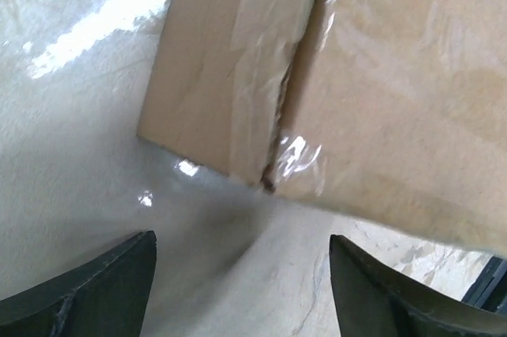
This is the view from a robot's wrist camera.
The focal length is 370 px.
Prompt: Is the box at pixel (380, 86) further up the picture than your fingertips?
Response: yes

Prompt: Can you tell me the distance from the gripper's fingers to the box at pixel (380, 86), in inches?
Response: 3.9 in

